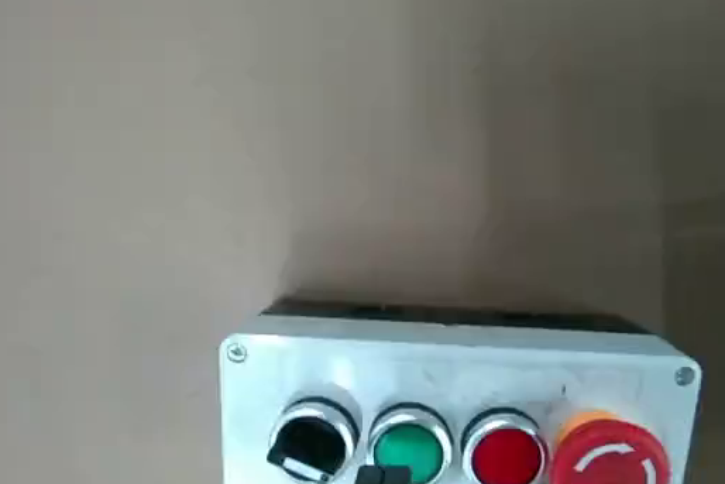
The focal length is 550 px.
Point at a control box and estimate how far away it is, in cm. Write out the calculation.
Location: (528, 422)
Opposite edges: (222, 408), (691, 428)
Apparent size = √((691 - 222)² + (428 - 408)²) = 469 px
Physical size ≈ 16.7 cm
Depth = focal length · physical size / apparent size = 550 · 16.7 / 469 = 19.6 cm
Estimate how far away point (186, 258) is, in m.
0.249
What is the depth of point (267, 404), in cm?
19.4
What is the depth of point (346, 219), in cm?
24.4
